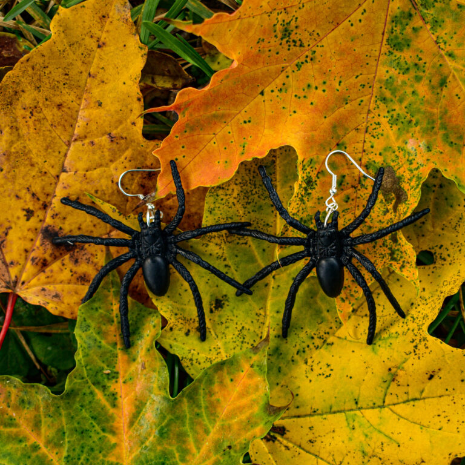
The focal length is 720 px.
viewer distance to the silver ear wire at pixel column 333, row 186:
182 mm
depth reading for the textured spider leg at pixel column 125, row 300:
186 mm
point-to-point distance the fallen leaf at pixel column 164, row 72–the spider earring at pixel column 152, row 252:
56 mm
